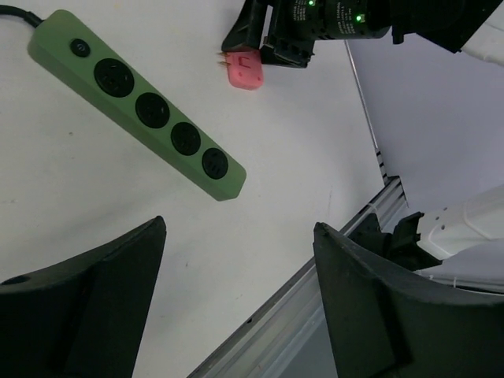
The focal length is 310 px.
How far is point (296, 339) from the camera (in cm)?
46.1
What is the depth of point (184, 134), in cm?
33.3
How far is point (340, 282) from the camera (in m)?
0.104
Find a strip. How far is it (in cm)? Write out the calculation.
Location: (142, 114)
Edge pixels: (123, 128), (157, 89)
Size in pixels = √((157 − 123)² + (128 − 89)²) = 52 px
Actual size ≈ 5.3 cm
Depth = focal length × actual size ÷ size in pixels = 310 × 5.3 ÷ 52 = 31.6 cm
